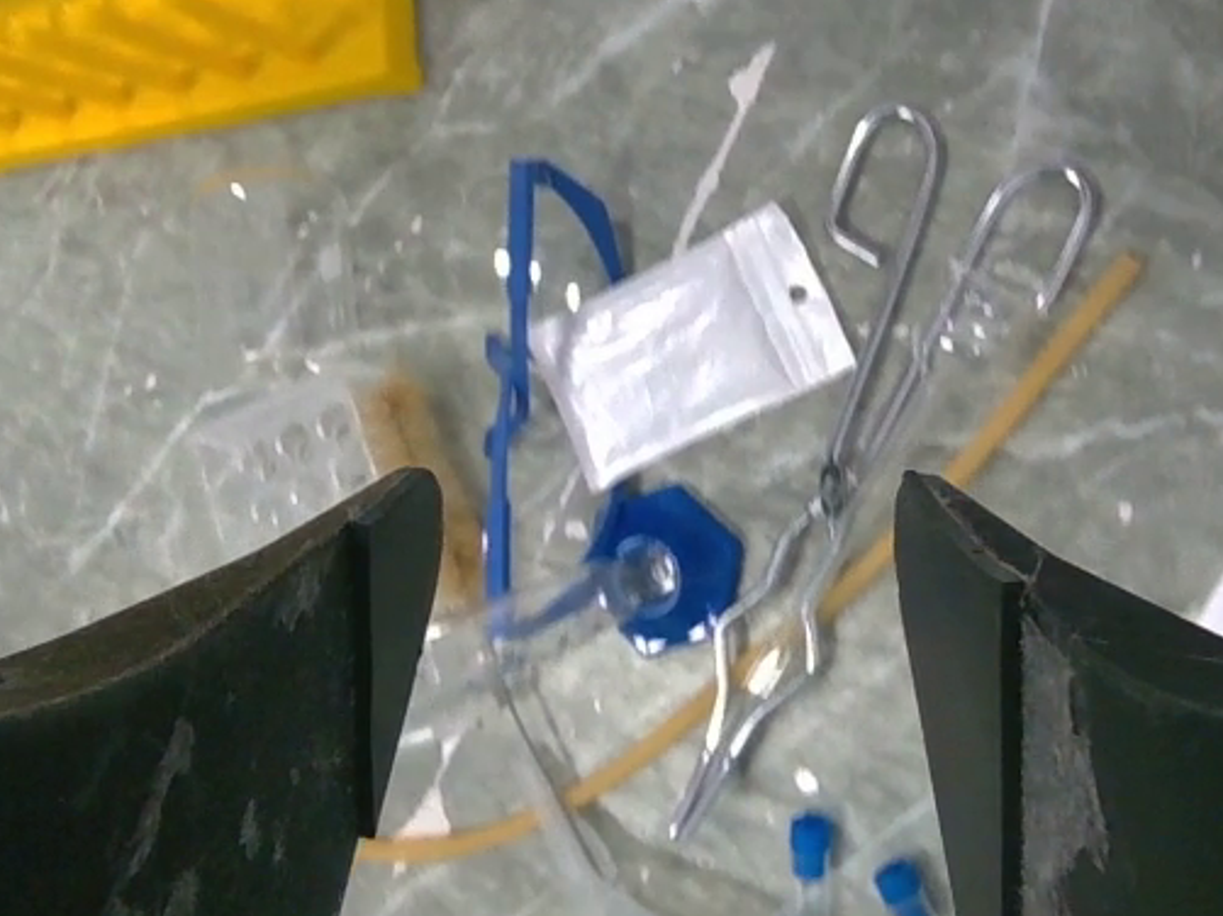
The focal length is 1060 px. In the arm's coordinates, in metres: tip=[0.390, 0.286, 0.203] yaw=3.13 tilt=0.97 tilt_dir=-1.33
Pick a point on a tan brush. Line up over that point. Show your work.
Tan brush: at (403, 439)
Where the gripper would land: (906, 454)
Gap right in the picture ≈ -0.173 m
Gap up in the picture ≈ 0.004 m
Picture right, in the arm's axes = (cos(yaw), sin(yaw)) = (cos(3.13), sin(3.13)) = (-1.000, 0.012)
Picture up, in the arm's axes = (-sin(yaw), cos(yaw)) = (-0.012, -1.000)
Move = gap right × picture right + gap up × picture up = -0.173 × (-1.000, 0.012) + 0.004 × (-0.012, -1.000) = (0.173, -0.006) m
New position = tip + move = (0.390, 0.286) + (0.173, -0.006) = (0.563, 0.280) m
Distance to move = √(0.173² + (-0.006)²) = 0.173 m
Lined up before the move (within 0.02 m)? 0.173 ≥ 0.02, so no
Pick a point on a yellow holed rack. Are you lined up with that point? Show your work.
Yellow holed rack: at (232, 25)
Where the gripper would land: (906, 454)
Gap right in the picture ≈ -0.239 m
Gap up in the picture ≈ 0.156 m
Picture right, in the arm's axes = (cos(yaw), sin(yaw)) = (cos(3.13), sin(3.13)) = (-1.000, 0.012)
Picture up, in the arm's axes = (-sin(yaw), cos(yaw)) = (-0.012, -1.000)
Move = gap right × picture right + gap up × picture up = -0.239 × (-1.000, 0.012) + 0.156 × (-0.012, -1.000) = (0.237, -0.159) m
New position = tip + move = (0.390, 0.286) + (0.237, -0.159) = (0.627, 0.127) m
Distance to move = √(0.237² + (-0.159)²) = 0.285 m
Lined up (within 0.02 m)? 0.285 ≥ 0.02, so no
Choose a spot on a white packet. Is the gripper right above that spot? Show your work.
White packet: at (705, 342)
Where the gripper would land: (906, 454)
Gap right in the picture ≈ -0.063 m
Gap up in the picture ≈ 0.036 m
Picture right, in the arm's axes = (cos(yaw), sin(yaw)) = (cos(3.13), sin(3.13)) = (-1.000, 0.012)
Picture up, in the arm's axes = (-sin(yaw), cos(yaw)) = (-0.012, -1.000)
Move = gap right × picture right + gap up × picture up = -0.063 × (-1.000, 0.012) + 0.036 × (-0.012, -1.000) = (0.063, -0.037) m
New position = tip + move = (0.390, 0.286) + (0.063, -0.037) = (0.453, 0.249) m
Distance to move = √(0.063² + (-0.037)²) = 0.073 m
Lined up (within 0.02 m)? 0.073 ≥ 0.02, so no
